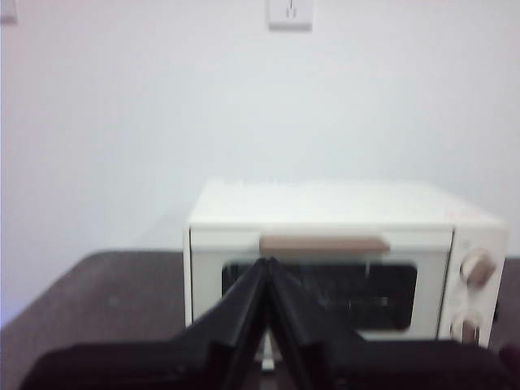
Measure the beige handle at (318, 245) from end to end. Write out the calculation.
Physical size: about 13.8 cm
Opposite edges: (259, 245), (389, 247)
Size in the image = sqrt((389 - 259)^2 + (247 - 245)^2) = 130 px
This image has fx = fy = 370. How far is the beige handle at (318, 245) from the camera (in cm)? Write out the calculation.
Distance from the camera = focal length * physical size / size in the image = 370 * 13.8 / 130 = 39.3 cm
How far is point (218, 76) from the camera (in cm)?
74.0
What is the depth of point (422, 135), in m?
0.770
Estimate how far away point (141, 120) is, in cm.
76.5
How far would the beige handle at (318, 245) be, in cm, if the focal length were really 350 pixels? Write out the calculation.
Distance from the camera = focal length * physical size / size in the image = 350 * 13.8 / 130 = 37.2 cm
